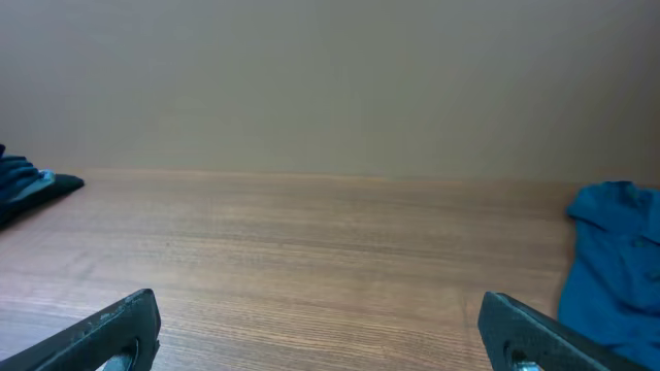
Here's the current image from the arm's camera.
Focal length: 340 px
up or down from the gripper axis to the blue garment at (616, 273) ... down
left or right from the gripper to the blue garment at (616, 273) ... right
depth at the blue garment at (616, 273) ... 0.339 m
